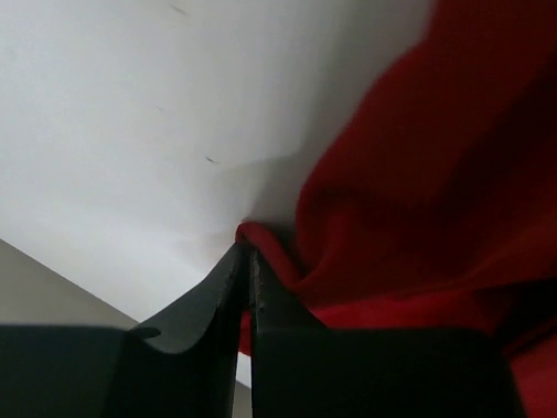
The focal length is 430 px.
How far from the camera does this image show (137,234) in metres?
0.166

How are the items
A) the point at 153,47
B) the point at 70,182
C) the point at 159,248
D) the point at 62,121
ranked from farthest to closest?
the point at 159,248
the point at 70,182
the point at 62,121
the point at 153,47

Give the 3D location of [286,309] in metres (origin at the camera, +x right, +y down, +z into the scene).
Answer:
(0.002, 0.021, 0.090)

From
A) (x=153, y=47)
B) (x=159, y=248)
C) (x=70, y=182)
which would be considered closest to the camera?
(x=153, y=47)

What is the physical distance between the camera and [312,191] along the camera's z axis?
0.111 m

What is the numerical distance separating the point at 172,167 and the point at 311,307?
0.057 meters

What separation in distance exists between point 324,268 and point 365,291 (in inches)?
0.48

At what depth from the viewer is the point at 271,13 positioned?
0.260ft

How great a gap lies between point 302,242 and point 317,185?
0.072 ft

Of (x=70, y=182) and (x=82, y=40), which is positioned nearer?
(x=82, y=40)

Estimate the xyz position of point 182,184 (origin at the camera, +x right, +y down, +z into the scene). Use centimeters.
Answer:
(-2.9, -0.7, 13.2)

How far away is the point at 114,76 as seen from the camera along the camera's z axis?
101mm

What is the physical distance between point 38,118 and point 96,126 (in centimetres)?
2.0

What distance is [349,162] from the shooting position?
0.101m

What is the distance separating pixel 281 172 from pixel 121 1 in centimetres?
5.5

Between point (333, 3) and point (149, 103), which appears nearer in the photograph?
point (333, 3)

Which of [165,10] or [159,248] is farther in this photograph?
[159,248]

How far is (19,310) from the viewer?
0.858 ft

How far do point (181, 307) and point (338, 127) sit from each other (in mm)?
52

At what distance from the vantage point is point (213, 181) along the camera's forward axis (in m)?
0.127

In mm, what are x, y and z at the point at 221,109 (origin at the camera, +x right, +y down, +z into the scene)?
(-14, -24, 102)

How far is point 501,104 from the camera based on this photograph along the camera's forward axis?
0.080 meters

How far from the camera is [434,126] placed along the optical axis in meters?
0.088
